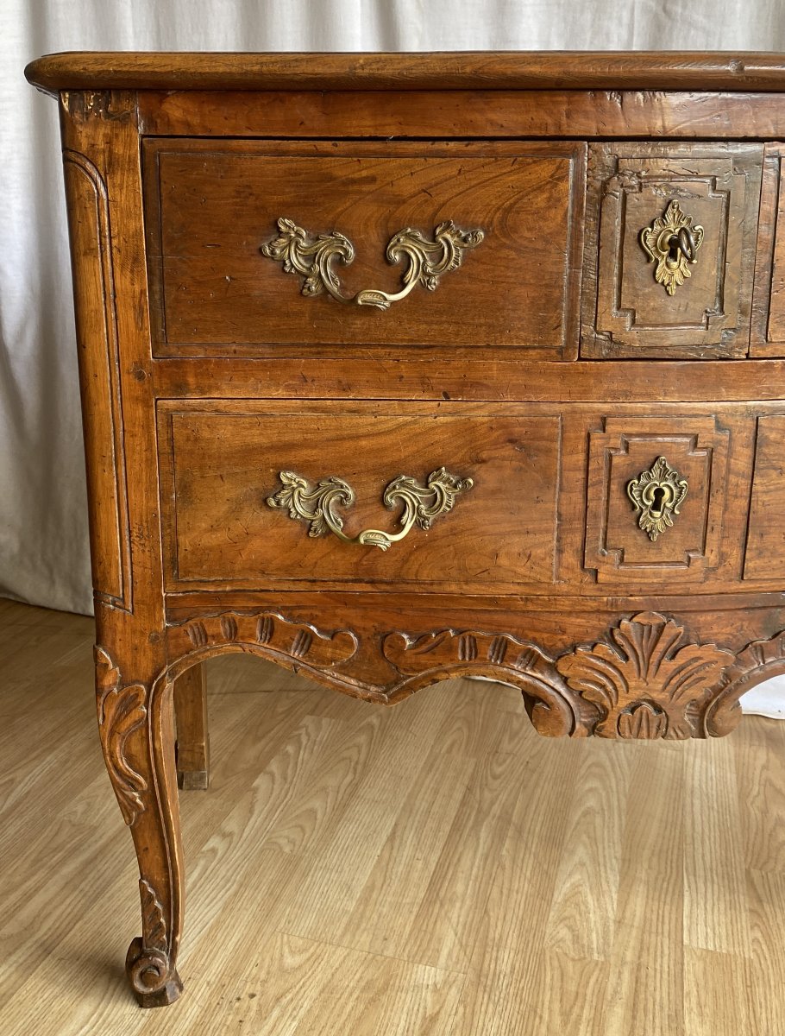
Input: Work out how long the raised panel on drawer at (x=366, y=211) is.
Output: Around 0.37 m
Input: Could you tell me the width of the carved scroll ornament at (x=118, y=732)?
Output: Around 0.04 m
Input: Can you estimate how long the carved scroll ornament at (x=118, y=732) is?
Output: Around 0.17 m
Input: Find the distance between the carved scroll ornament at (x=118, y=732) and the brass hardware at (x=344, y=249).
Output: Around 0.50 m
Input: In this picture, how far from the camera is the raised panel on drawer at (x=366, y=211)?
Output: Around 1.32 m
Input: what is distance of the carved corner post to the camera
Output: Around 1.39 m
